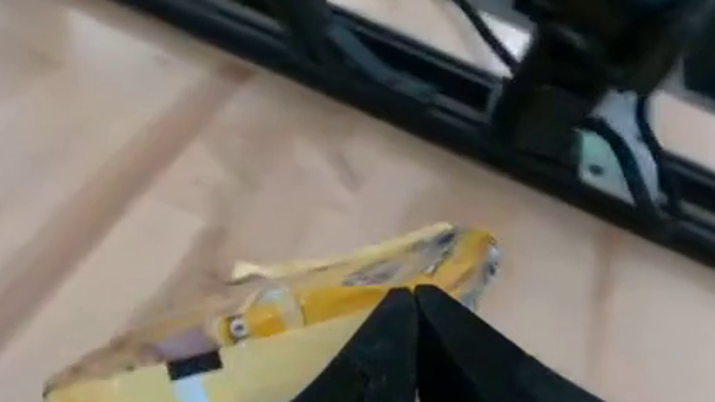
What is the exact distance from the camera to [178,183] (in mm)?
275

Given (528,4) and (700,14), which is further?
(528,4)

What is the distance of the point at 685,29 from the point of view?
252mm

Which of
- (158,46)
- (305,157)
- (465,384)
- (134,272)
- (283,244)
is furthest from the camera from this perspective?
(158,46)

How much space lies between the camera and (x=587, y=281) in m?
0.301

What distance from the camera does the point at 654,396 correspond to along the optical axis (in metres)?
0.262

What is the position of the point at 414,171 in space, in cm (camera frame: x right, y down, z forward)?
(3.4, -1.7, 32.4)

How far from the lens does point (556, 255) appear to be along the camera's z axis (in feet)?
1.011

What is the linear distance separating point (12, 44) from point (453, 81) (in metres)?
0.267

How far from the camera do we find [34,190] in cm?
25.1

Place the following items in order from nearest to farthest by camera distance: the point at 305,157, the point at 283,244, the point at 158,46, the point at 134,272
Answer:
the point at 134,272
the point at 283,244
the point at 305,157
the point at 158,46

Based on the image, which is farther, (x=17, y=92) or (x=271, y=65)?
(x=271, y=65)

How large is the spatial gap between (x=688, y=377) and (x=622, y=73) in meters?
0.159

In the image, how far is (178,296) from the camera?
235mm

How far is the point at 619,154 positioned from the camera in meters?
0.288

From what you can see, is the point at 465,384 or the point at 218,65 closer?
the point at 465,384

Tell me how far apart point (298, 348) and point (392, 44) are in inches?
11.31

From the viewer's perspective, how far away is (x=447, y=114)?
33.8cm

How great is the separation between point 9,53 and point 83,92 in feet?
0.168

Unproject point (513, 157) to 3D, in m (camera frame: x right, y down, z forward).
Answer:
(0.094, -0.026, 0.333)

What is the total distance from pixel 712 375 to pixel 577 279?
0.082 metres

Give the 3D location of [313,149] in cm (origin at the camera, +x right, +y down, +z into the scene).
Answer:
(-2.5, -2.9, 31.5)

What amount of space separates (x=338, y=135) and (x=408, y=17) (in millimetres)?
155
